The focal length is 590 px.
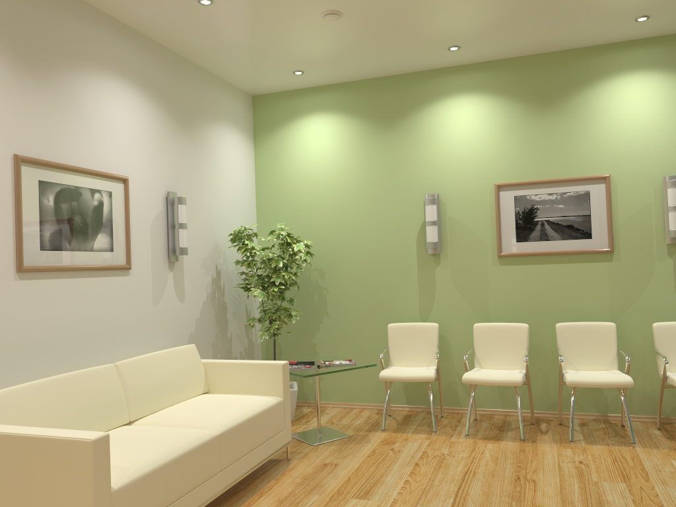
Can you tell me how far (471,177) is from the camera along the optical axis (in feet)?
18.4

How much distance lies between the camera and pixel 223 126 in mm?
5778

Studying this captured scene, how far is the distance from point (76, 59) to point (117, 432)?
2472 millimetres

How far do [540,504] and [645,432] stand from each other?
73.6 inches

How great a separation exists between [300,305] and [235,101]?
2.21 meters

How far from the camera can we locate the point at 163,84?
192 inches

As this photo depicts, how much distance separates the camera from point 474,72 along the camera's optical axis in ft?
18.4

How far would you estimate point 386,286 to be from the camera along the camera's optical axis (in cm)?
588

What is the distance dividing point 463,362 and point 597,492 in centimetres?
211

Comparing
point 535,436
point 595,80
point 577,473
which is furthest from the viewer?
point 595,80

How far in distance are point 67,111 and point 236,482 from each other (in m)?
2.64

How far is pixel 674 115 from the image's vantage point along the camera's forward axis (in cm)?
505

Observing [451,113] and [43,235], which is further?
[451,113]

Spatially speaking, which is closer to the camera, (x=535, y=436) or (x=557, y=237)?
(x=535, y=436)

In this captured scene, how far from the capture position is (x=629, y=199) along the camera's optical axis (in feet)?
16.9

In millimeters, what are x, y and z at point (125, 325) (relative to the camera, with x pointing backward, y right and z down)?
(-4308, -1562, 527)

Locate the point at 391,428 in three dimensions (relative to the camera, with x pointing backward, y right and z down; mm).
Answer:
(-5191, 477, 1548)

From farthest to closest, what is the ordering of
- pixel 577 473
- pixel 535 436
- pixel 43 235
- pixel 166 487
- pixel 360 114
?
pixel 360 114
pixel 535 436
pixel 577 473
pixel 43 235
pixel 166 487

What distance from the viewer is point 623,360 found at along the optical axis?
516cm

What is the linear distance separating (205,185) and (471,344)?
293cm

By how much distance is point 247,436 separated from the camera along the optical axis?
150 inches

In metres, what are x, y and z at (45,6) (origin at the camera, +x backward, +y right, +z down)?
(-3.73, -1.86, -1.57)

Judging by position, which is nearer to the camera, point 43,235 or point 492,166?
point 43,235
